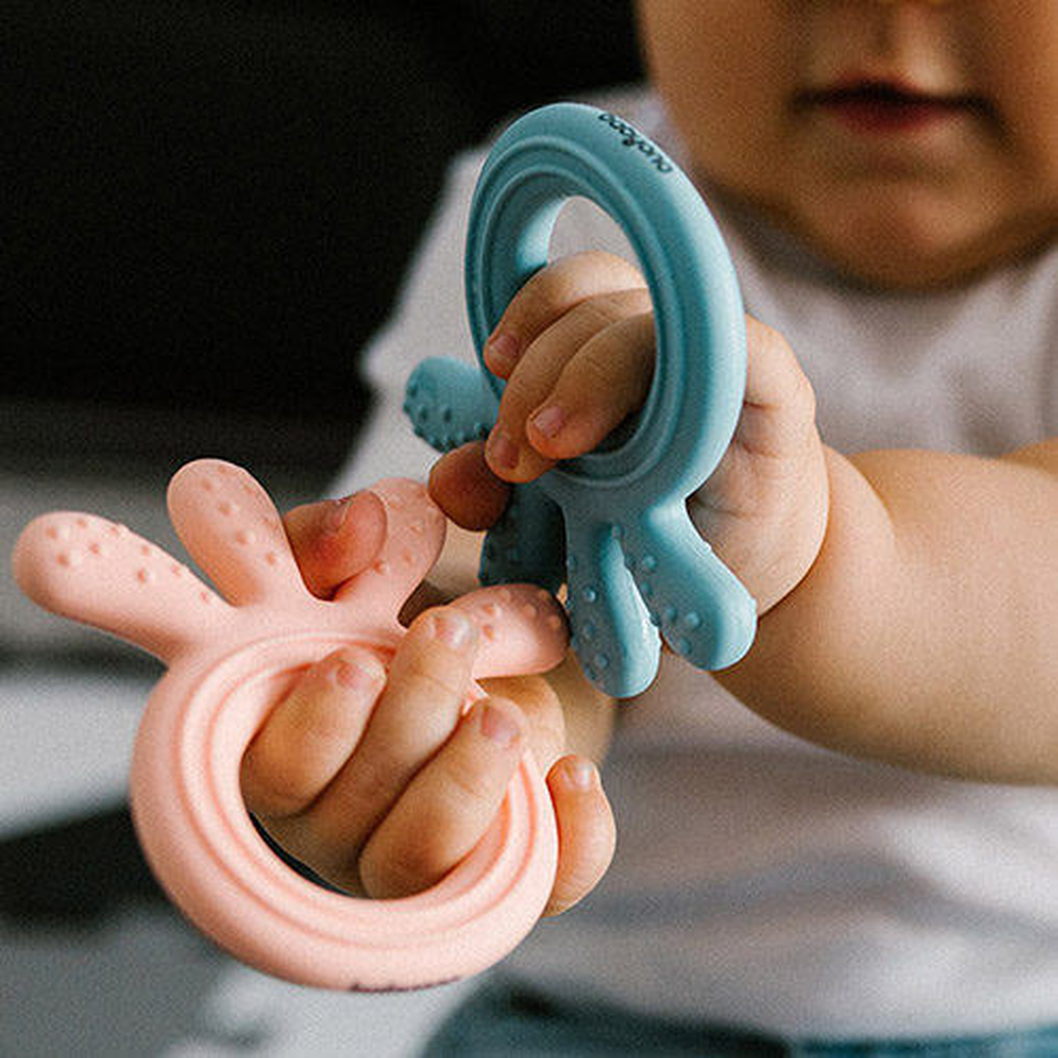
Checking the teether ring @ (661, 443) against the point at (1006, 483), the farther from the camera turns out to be the point at (1006, 483).
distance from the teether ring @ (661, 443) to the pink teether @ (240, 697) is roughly 7.7 centimetres
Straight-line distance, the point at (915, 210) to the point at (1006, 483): 10.2 centimetres.
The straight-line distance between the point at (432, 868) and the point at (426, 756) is 1.8 centimetres.
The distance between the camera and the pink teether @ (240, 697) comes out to 36.8 centimetres.
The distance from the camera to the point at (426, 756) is 36.9 centimetres.
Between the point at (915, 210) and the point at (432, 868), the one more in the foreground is the point at (432, 868).
